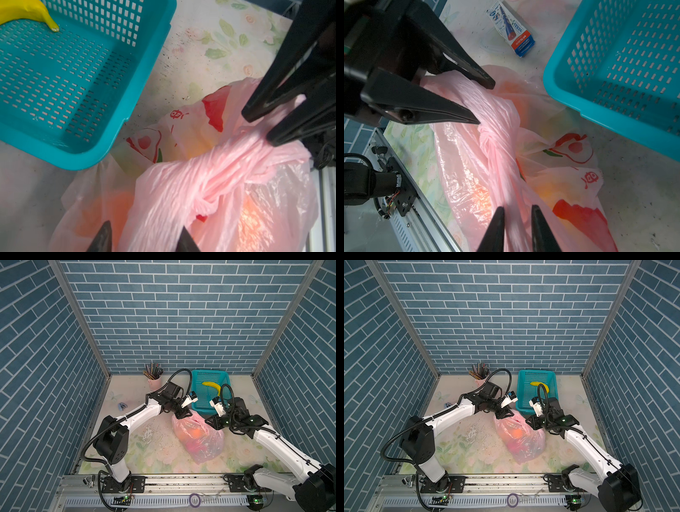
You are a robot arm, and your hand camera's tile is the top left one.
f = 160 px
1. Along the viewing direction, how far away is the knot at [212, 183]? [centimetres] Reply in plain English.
Seen from the camera, the knot at [212, 183] lies at a depth of 10.2 cm.
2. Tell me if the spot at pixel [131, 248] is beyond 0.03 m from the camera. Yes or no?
Yes.
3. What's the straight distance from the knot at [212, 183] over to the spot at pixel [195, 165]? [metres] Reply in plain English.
A straight line from the knot at [212, 183] to the spot at pixel [195, 165] would be 0.015 m long.
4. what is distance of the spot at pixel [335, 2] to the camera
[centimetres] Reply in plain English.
The spot at pixel [335, 2] sits 9.4 cm from the camera.
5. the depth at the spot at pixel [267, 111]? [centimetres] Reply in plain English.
The camera sees the spot at pixel [267, 111] at a depth of 12.6 cm.
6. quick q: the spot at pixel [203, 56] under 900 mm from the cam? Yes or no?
Yes.
